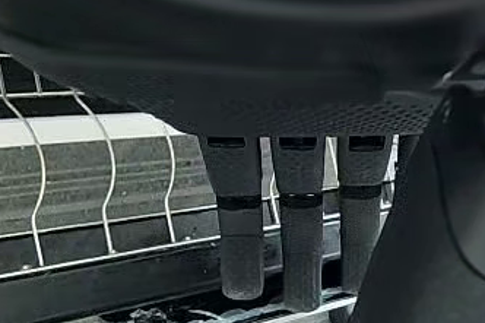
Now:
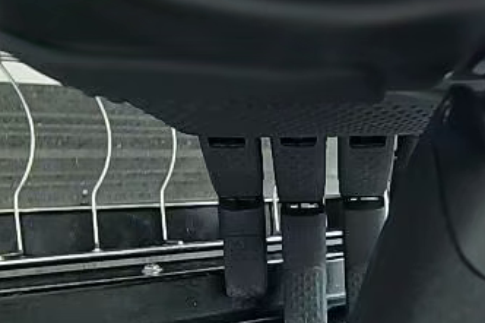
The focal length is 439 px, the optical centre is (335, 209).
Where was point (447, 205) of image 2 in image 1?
on the gripper
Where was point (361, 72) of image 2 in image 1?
on the gripper
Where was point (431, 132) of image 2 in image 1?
on the gripper
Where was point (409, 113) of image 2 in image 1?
on the gripper
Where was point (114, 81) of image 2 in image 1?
on the gripper
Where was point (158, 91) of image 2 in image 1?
on the gripper
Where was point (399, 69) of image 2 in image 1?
on the gripper
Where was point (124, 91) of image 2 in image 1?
on the gripper
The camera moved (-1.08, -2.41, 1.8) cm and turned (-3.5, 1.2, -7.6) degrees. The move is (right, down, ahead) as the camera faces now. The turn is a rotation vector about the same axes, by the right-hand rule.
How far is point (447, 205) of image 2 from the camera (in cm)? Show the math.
In image 1: it moves with the camera, so can't triangulate
Depth ~ 6.5 cm
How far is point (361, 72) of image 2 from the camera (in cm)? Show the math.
In image 1: it moves with the camera, so can't triangulate
Depth ~ 6.2 cm
